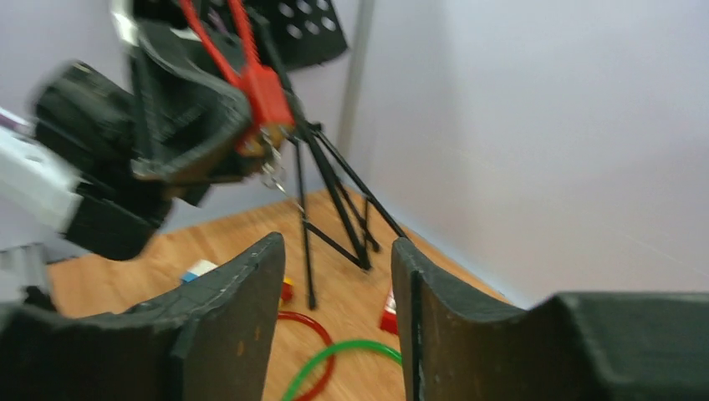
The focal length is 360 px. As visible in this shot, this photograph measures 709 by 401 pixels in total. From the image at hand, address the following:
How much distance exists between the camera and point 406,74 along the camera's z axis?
0.851 metres

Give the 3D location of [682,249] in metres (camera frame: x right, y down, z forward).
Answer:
(0.507, 0.078, 0.543)

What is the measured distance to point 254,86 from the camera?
0.524 feet

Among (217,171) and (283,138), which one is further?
(217,171)

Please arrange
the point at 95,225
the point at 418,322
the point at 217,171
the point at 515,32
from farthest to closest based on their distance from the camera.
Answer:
the point at 515,32, the point at 95,225, the point at 217,171, the point at 418,322

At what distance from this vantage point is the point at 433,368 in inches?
3.25

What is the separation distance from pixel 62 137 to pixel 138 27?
4.71 inches

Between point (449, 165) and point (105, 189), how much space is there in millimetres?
685

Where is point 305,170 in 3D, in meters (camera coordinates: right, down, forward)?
(-0.127, -0.080, 1.010)

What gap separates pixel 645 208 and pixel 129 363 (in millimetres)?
718

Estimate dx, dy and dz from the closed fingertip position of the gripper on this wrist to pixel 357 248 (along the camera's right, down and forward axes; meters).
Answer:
(0.019, 0.078, 0.539)

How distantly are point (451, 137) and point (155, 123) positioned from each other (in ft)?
2.274

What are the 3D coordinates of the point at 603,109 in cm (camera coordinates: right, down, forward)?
(41.1, -14.5, 57.9)

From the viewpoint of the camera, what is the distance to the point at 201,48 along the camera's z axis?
234 mm

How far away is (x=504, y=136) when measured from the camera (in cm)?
71.0

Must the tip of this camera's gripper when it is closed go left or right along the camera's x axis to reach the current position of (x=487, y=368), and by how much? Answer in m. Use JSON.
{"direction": "right", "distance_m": 0.026}

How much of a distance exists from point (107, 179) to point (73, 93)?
6.6 centimetres

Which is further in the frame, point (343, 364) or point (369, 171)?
point (369, 171)

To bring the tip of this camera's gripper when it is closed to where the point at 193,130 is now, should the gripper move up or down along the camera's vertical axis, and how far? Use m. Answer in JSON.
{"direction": "up", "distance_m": 0.054}

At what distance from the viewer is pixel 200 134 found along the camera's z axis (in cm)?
18.9

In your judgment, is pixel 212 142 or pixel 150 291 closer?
pixel 212 142

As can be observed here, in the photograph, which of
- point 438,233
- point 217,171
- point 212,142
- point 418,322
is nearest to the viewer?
point 418,322

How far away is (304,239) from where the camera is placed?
649 mm

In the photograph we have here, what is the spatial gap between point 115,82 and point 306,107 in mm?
424

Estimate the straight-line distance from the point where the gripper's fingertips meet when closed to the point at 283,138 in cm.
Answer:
6.0

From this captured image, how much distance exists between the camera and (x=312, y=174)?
40.67 inches

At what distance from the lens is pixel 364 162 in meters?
1.033
